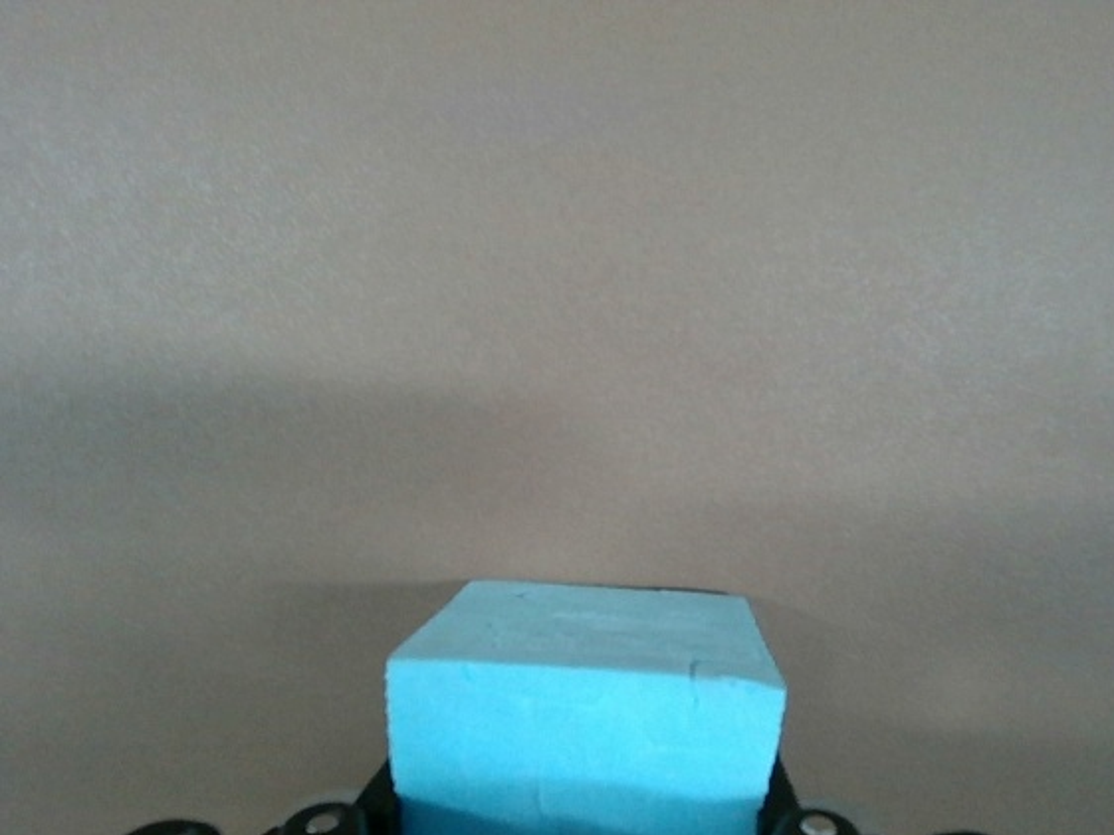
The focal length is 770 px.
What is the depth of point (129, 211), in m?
0.160
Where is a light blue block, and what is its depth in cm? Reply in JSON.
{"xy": [583, 734], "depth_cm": 11.9}
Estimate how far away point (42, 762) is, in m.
0.171
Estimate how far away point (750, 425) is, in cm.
17.2
